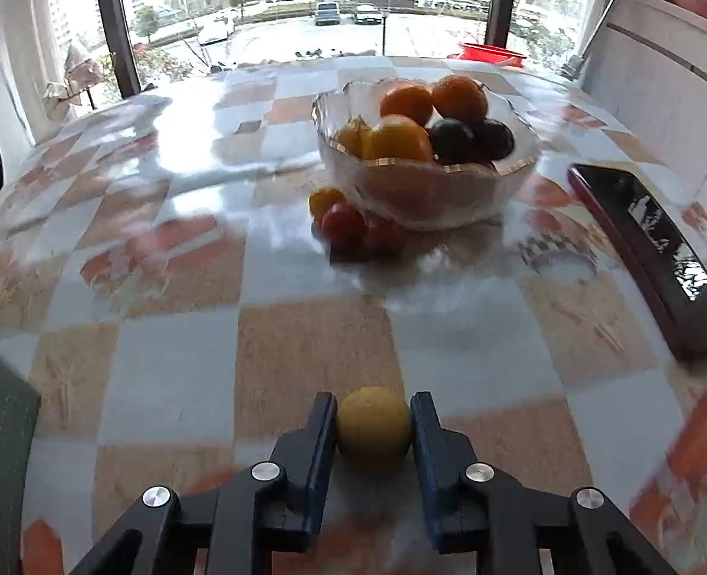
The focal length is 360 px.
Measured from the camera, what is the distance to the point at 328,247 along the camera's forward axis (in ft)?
0.588

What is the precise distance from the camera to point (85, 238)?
199 mm

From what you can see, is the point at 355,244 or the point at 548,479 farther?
the point at 355,244

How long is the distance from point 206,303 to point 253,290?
0.023 metres

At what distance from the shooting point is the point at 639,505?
3.52 inches

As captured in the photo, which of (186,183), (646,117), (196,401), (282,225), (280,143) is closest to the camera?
(196,401)

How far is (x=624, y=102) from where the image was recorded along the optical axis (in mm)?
1109

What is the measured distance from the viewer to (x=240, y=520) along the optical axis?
59mm

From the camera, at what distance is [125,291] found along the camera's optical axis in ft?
0.546

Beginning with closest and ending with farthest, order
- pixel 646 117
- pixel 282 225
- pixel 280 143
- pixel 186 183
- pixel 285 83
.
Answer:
pixel 282 225 < pixel 186 183 < pixel 280 143 < pixel 285 83 < pixel 646 117

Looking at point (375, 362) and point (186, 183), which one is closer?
point (375, 362)

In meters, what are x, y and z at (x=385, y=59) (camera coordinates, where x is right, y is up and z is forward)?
(0.035, 0.284, 0.389)

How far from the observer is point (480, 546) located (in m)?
0.060

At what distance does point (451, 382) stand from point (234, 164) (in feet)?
0.664

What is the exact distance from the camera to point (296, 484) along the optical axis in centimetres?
7.4

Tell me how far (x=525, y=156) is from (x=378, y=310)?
116mm

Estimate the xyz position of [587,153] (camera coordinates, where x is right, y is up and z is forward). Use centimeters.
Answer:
(19.9, 12.0, 25.3)

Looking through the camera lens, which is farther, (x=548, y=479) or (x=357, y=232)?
(x=357, y=232)

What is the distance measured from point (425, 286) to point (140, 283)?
146mm

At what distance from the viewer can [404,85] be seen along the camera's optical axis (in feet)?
0.674

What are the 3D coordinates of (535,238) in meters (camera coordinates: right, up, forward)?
(0.100, 0.029, 0.183)

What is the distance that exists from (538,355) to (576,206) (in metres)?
0.127

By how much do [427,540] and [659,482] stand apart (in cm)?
10.3
